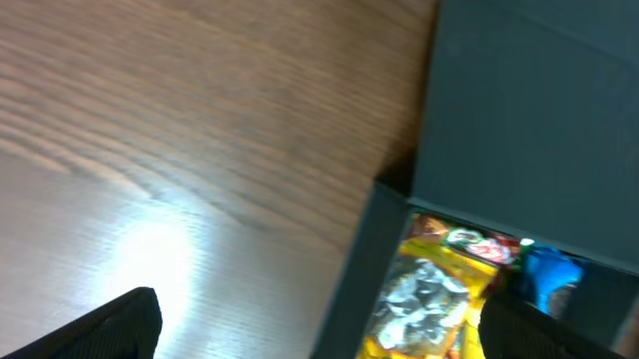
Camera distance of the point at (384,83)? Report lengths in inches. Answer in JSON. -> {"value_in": 11.1}
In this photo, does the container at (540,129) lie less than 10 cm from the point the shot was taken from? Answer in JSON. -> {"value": false}
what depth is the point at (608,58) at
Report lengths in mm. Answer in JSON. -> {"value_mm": 292}
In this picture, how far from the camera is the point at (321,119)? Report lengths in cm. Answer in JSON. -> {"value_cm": 28.1}
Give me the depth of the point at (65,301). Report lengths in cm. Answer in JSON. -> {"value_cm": 28.3}
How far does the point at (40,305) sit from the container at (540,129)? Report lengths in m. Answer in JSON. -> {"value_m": 0.415}
